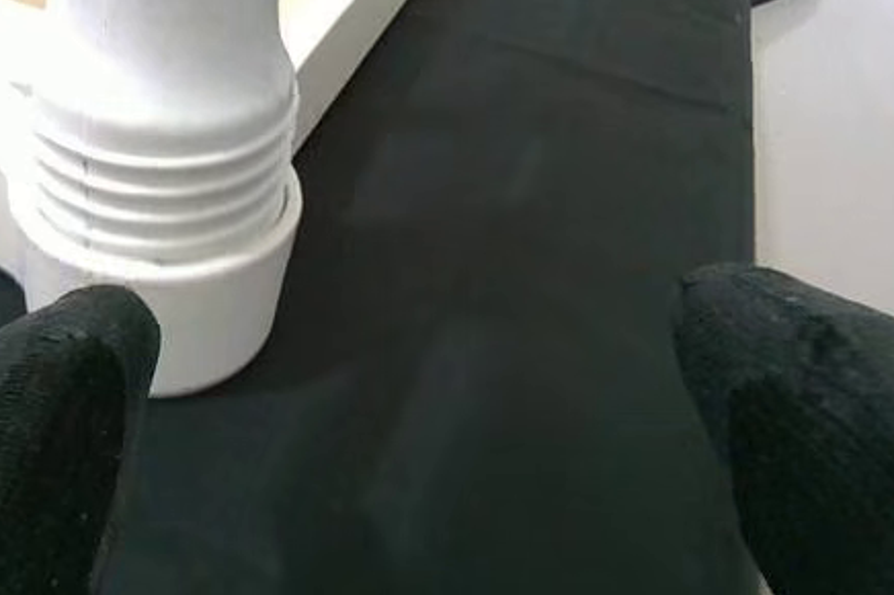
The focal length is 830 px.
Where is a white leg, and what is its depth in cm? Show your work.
Pixel: (156, 185)
Edge pixels: (47, 61), (289, 64)
Size in the image = √((289 - 47)² + (64 - 61)²) = 242 px
Physical size ≈ 4.4 cm
Distance = focal length × physical size / size in the image = 830 × 4.4 / 242 = 15.1 cm
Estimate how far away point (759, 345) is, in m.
0.080
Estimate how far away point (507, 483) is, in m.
0.189
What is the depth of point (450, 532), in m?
0.177
